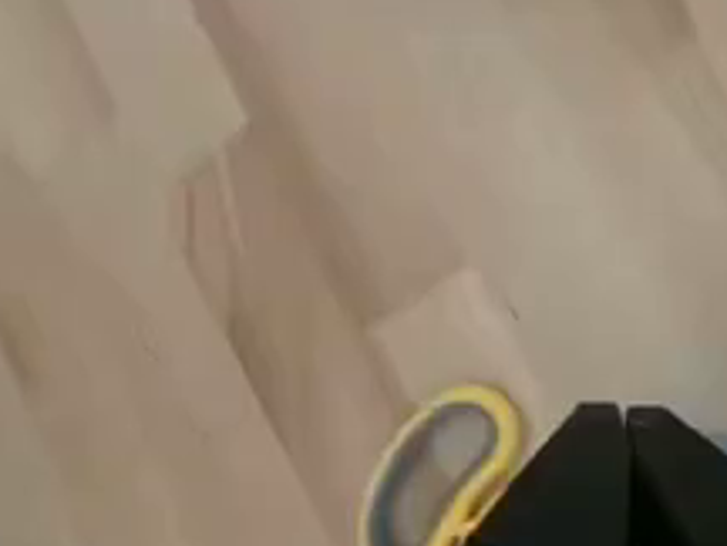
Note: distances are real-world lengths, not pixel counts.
Next, the distance between the spot at pixel (x=196, y=453) and the spot at pixel (x=321, y=524). -> 0.053 metres
The spot at pixel (x=321, y=524) vs the spot at pixel (x=634, y=170): is the first one nearer the camera? (Y/N) -> N
Which object has the greater depth, the spot at pixel (x=99, y=123) or the spot at pixel (x=412, y=534)? -> the spot at pixel (x=99, y=123)
Checking: how far is the spot at pixel (x=79, y=406) from the spot at pixel (x=99, y=123)? -> 0.102 metres
Give me the range from the camera to the spot at pixel (x=79, y=406). -> 0.415 metres
distance from camera to the spot at pixel (x=600, y=318)? -> 0.312 metres
Find the depth of the spot at pixel (x=196, y=453). -> 0.388 metres
